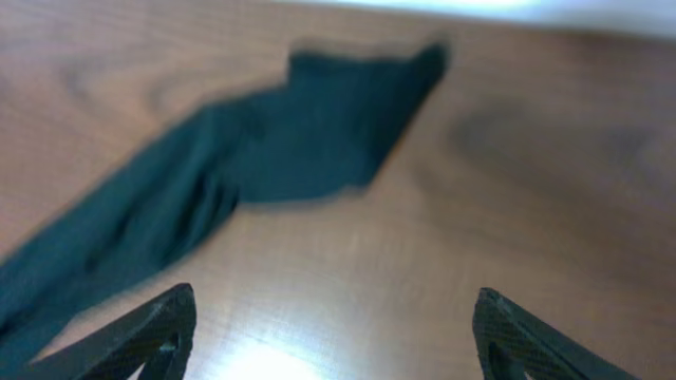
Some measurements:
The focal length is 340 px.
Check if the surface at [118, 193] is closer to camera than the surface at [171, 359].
no

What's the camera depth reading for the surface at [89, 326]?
approx. 252 mm

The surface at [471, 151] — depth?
approx. 222 mm

